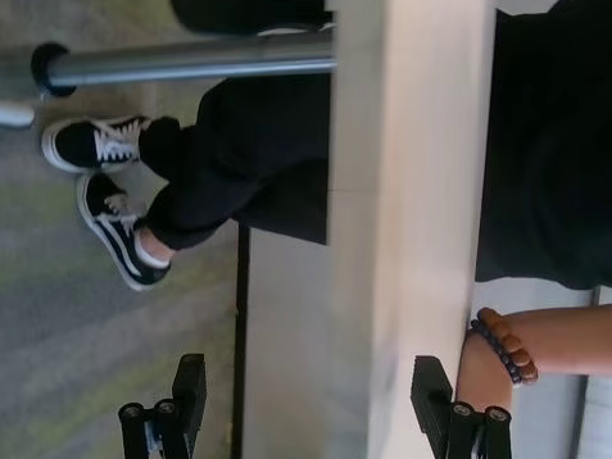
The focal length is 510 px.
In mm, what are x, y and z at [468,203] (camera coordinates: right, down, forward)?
(127, -21, 403)

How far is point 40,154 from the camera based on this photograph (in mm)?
916

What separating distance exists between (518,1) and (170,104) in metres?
0.881

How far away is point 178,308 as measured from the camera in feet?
4.417

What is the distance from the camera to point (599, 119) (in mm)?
515

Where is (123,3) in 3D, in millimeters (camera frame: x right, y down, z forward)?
(-394, -489, 1067)

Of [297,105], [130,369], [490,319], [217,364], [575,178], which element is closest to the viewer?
[490,319]

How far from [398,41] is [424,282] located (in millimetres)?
124

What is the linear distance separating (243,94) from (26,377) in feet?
2.231

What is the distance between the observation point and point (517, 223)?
606 mm

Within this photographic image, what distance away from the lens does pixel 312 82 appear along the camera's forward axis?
67.4 centimetres

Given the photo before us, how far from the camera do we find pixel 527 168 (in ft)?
1.856

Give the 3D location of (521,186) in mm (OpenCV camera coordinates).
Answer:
(240, -48, 578)

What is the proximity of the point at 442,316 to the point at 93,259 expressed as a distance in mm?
919

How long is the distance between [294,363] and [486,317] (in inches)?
46.64

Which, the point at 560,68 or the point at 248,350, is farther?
the point at 248,350

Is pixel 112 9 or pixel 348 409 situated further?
pixel 112 9

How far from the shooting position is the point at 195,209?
2.807ft

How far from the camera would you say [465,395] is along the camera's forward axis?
426mm

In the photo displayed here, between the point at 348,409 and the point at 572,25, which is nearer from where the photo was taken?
the point at 348,409

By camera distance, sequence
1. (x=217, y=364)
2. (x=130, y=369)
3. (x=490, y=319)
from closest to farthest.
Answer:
1. (x=490, y=319)
2. (x=130, y=369)
3. (x=217, y=364)

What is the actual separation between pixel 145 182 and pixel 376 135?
1130mm

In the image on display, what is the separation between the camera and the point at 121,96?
3.570 ft
